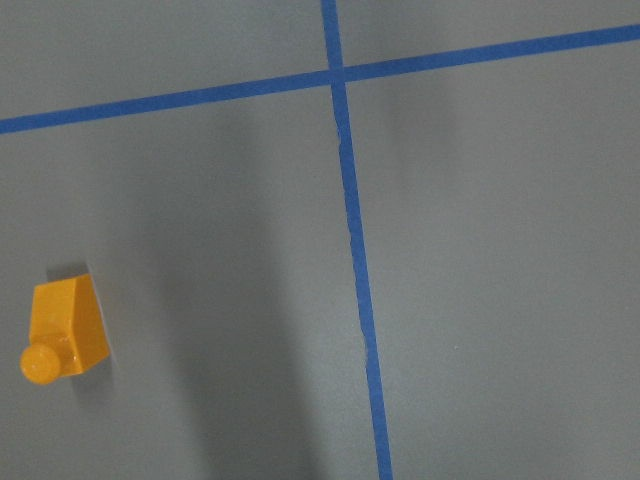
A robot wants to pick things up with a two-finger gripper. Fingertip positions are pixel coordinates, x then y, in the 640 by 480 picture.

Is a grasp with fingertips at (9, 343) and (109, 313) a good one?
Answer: Yes

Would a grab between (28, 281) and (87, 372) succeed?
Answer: No

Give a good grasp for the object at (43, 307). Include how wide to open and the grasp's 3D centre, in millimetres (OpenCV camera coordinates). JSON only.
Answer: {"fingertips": [[12, 345], [108, 314]], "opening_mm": 73, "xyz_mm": [-180, 63, 317]}

